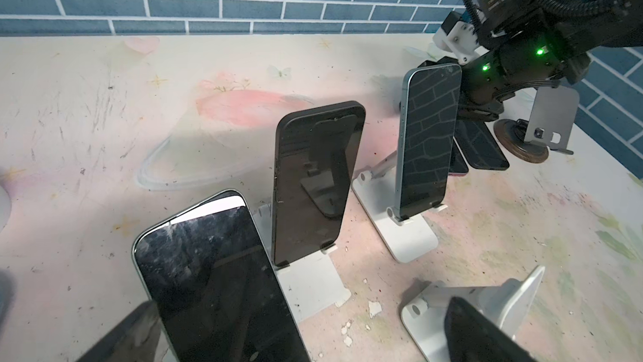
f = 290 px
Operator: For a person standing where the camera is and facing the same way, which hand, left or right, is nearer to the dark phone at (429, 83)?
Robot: Right.
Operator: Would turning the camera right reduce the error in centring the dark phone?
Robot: Yes.
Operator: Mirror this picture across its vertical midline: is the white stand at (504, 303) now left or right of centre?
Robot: Left.
